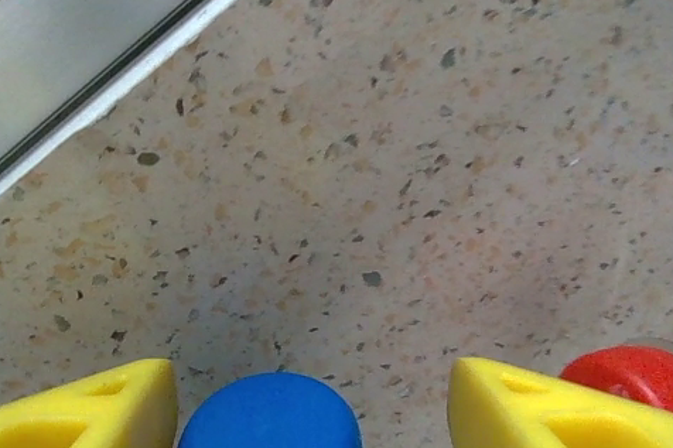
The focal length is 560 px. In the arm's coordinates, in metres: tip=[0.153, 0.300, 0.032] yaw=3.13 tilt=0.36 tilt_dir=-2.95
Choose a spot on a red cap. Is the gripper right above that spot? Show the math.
Red cap: pixel (648, 375)
Where the gripper would land: (311, 385)
Gap right in the image ~ 0.065 m
Gap up in the image ~ -0.008 m
Image right, in the arm's axes = (cos(yaw), sin(yaw)) = (cos(3.13), sin(3.13)) = (-1.000, 0.012)
Image up, in the arm's axes = (-sin(yaw), cos(yaw)) = (-0.012, -1.000)
Move = gap right * image right + gap up * image up = 0.065 * (-1.000, 0.012) + (-0.008) * (-0.012, -1.000) = (-0.065, 0.009) m
Goal = tip + move = (0.153, 0.300) + (-0.065, 0.009) = (0.088, 0.309) m
Length of the move = sqrt((-0.065)**2 + 0.009**2) = 0.066 m
Lined up (within 0.02 m)? 0.066 >= 0.02, so no
